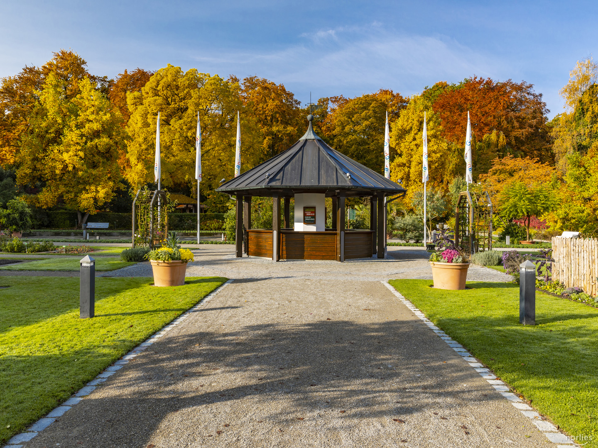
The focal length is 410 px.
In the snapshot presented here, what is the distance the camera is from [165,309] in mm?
7850

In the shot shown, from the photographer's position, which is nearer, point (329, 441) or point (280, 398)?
point (329, 441)

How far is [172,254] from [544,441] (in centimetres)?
870

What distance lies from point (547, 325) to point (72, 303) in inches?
352

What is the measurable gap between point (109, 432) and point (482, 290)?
9.17 metres

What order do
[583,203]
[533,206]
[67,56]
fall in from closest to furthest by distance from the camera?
[583,203]
[533,206]
[67,56]

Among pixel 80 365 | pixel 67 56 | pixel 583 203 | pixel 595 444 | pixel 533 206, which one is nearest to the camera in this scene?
pixel 595 444

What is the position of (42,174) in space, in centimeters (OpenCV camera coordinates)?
(-2080, -403, 3333)

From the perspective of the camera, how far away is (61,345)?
555 centimetres

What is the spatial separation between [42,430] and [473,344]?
5.02 m

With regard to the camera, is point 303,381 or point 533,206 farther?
point 533,206

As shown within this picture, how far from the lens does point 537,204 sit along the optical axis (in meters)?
24.4

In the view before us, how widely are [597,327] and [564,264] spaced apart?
13.3ft

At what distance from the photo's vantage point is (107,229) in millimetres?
35392

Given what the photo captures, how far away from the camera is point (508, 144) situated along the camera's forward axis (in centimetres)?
4023

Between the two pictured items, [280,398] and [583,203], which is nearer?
[280,398]

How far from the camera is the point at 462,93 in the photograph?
41.9 metres

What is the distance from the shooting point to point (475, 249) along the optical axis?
66.0 feet

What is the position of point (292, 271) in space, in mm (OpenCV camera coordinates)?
(-219, 1602, 13938)

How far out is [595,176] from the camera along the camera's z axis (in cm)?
1724

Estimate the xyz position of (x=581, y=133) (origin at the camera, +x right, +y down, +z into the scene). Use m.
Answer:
(21.32, -6.85, 30.92)

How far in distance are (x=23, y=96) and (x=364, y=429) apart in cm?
4417

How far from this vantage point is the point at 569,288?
967 centimetres
